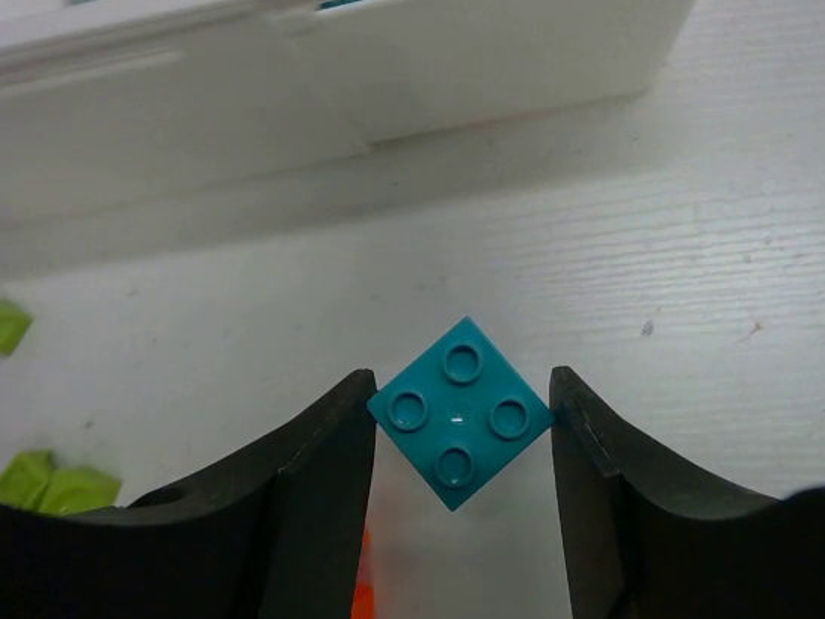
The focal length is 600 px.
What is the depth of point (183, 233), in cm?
21.5
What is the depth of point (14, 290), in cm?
22.2
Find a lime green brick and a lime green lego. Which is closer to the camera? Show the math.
Lime green brick: at (79, 489), depth ≈ 19.2 cm
Lime green lego: at (15, 319), depth ≈ 21.3 cm
Compare the depths: 19.2 < 21.3
Closer to the camera: lime green brick
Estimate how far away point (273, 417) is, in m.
0.198
